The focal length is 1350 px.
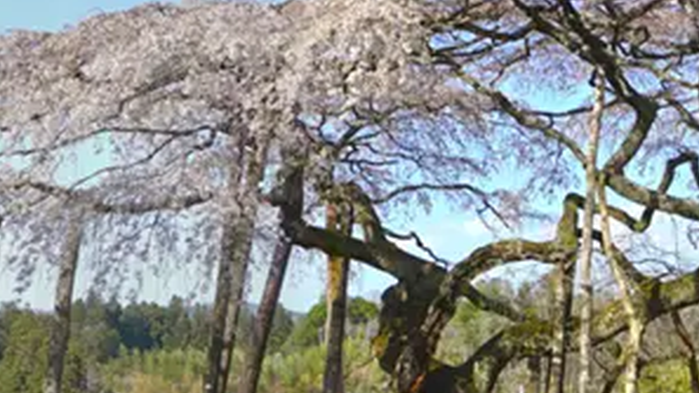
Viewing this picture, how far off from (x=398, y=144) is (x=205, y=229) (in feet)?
15.2

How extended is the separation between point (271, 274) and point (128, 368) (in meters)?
30.8

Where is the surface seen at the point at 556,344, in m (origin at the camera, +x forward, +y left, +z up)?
(17.06, -2.63, -1.89)

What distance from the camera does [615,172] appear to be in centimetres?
1654

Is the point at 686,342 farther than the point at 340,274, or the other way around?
the point at 340,274

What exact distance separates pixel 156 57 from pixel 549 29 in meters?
4.53

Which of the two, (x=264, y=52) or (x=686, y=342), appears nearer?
(x=264, y=52)

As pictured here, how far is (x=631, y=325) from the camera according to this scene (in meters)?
14.8

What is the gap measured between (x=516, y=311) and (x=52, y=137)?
7.39 metres

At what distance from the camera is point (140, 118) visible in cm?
1613

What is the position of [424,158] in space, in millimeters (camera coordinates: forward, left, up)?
(20553, -1145, 574)

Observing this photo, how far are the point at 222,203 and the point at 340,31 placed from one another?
257 cm

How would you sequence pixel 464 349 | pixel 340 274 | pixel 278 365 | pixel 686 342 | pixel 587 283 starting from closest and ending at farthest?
pixel 587 283 → pixel 686 342 → pixel 340 274 → pixel 464 349 → pixel 278 365

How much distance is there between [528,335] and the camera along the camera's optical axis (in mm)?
19458

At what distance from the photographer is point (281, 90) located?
14.9 meters

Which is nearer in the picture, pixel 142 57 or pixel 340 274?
pixel 142 57

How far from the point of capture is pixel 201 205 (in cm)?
1629

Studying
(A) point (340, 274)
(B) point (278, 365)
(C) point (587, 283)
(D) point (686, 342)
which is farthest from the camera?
(B) point (278, 365)

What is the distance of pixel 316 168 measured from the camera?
56.4ft

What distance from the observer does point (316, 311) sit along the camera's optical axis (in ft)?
176

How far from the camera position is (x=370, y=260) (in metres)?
18.9

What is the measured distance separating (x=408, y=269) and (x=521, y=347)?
2.09m

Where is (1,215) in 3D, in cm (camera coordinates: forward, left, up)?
(1651, 410, -22)
